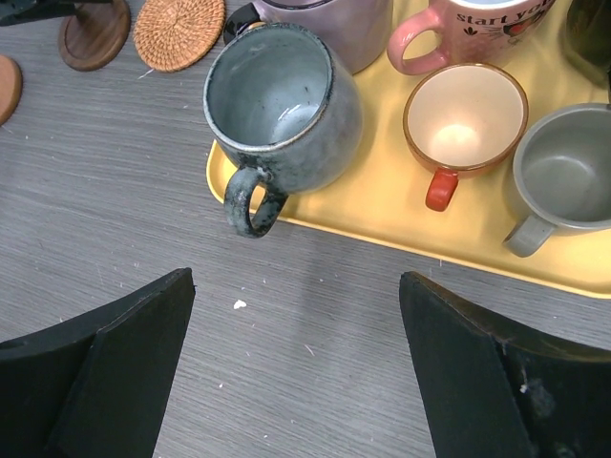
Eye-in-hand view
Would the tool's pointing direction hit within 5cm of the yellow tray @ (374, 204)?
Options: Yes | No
No
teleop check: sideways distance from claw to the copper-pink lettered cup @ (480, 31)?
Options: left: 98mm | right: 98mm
right: 98mm
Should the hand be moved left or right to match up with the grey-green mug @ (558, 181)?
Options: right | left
right
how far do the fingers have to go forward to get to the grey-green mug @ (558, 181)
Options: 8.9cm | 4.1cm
8.9cm
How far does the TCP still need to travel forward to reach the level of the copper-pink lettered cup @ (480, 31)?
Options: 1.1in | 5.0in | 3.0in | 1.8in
5.0in
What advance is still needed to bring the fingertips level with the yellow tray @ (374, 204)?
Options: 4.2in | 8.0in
4.2in
